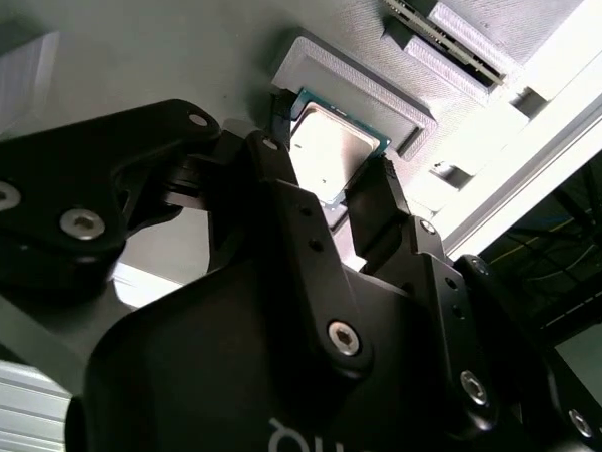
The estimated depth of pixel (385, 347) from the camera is 8.1 cm.
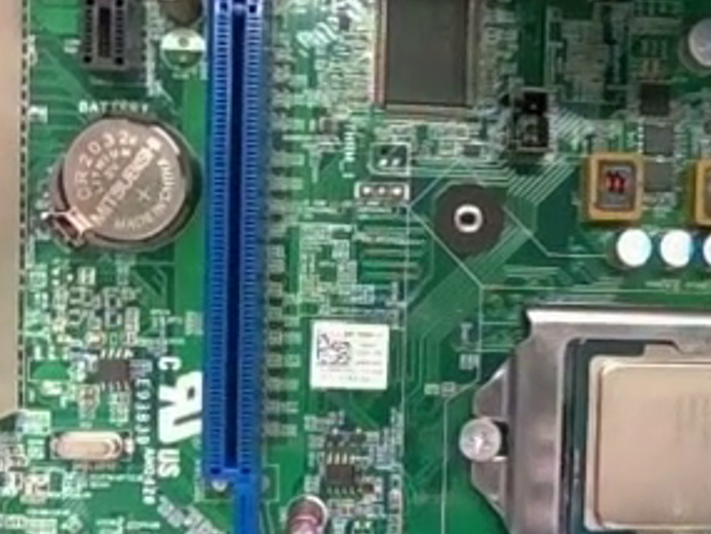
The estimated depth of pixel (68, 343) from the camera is 17.5 cm.
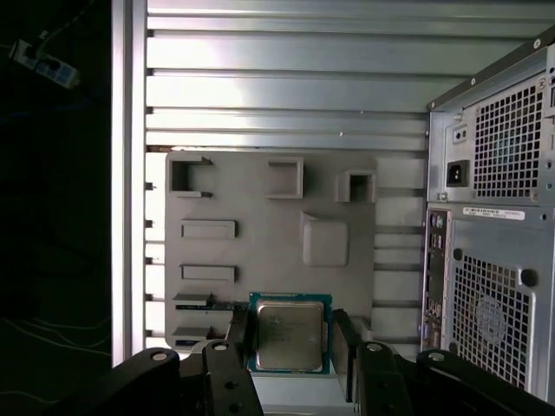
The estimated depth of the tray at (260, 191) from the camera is 35.3 cm.
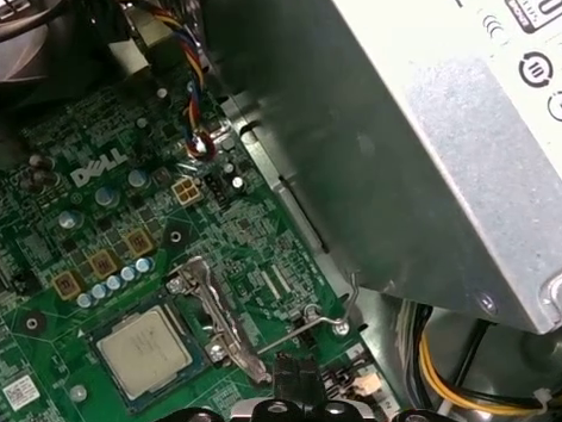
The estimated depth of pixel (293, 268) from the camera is 22.3 cm.
